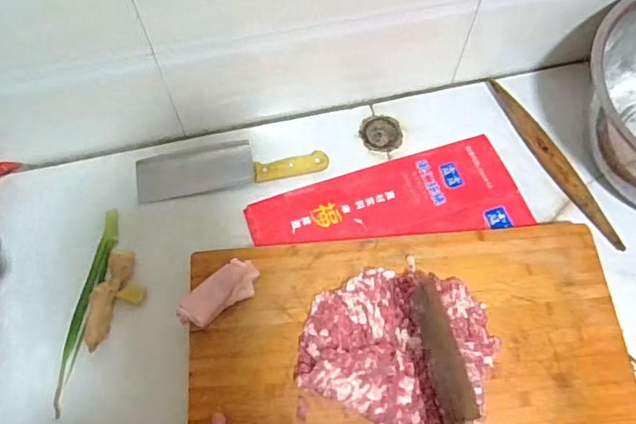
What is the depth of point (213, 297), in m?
0.662
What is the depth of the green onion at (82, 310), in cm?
70.0
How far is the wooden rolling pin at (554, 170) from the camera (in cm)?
80.6
